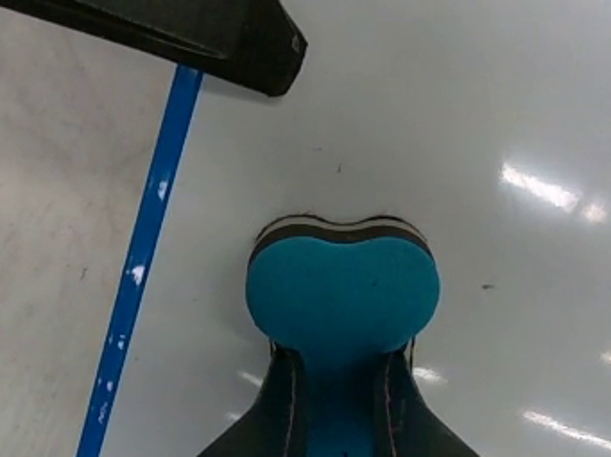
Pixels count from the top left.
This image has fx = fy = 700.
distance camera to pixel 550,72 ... 0.156 metres
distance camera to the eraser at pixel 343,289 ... 0.143 metres
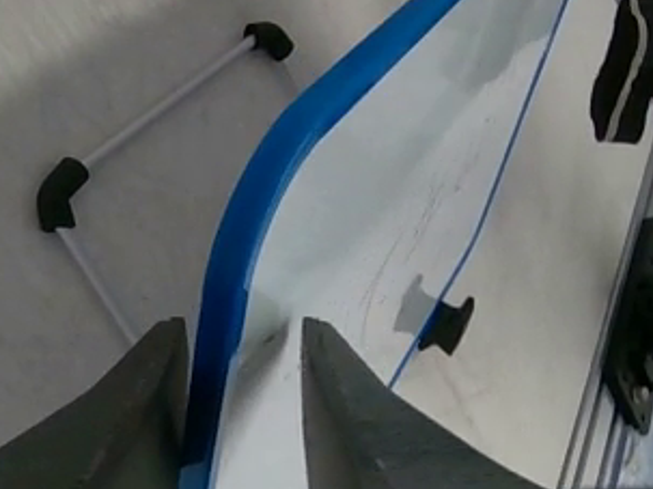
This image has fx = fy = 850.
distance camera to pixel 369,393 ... 0.110 metres
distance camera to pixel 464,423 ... 0.459 metres
